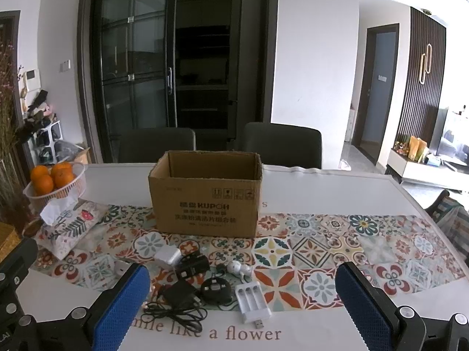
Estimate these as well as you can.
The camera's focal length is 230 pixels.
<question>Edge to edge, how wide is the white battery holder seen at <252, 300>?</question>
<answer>4.8 cm</answer>
